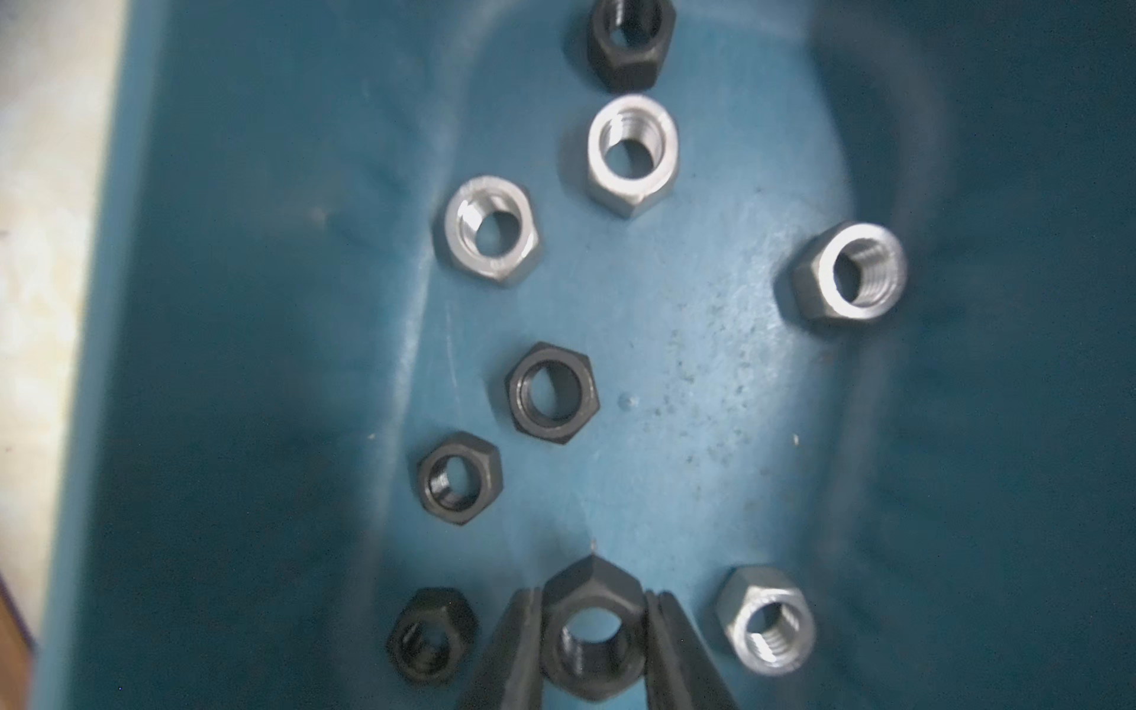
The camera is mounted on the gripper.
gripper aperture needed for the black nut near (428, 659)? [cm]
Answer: 2.1
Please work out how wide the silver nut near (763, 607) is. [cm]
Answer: 2.4
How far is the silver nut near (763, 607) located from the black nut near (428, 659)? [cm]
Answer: 9.8
